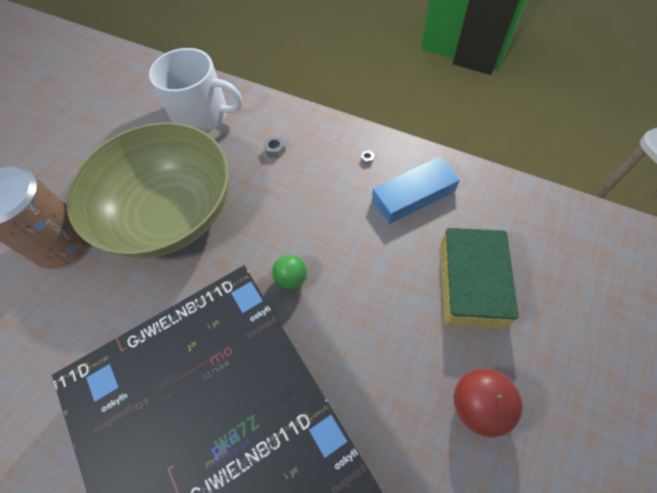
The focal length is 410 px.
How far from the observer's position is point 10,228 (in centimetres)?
41.4

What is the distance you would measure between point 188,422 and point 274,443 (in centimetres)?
7.8

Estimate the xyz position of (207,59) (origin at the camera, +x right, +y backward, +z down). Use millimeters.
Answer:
(-163, -552, -253)

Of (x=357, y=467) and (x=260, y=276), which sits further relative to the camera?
(x=260, y=276)

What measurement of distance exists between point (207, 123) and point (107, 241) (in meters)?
0.22

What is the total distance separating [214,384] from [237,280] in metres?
0.10

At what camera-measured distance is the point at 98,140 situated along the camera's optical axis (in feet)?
1.95

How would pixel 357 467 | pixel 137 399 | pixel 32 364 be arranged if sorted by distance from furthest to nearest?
pixel 32 364 → pixel 137 399 → pixel 357 467

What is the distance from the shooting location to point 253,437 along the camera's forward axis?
1.144ft

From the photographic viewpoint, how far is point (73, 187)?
0.48m

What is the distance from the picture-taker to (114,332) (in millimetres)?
456

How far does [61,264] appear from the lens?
48.7cm

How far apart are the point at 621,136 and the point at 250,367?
74.02 inches

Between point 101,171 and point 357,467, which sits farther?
point 101,171

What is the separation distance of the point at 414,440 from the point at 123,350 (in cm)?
29.1

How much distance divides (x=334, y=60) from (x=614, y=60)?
4.203 ft

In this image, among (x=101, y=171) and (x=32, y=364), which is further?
(x=101, y=171)

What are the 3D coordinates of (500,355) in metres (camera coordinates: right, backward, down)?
(0.179, -0.426, 0.114)

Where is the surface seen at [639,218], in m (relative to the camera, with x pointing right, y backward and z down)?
(0.377, -0.495, -0.034)

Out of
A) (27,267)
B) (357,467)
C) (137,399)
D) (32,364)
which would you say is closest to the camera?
(357,467)

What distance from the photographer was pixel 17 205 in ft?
1.34

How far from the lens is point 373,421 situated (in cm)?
40.2

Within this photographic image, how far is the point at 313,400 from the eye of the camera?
14.20 inches
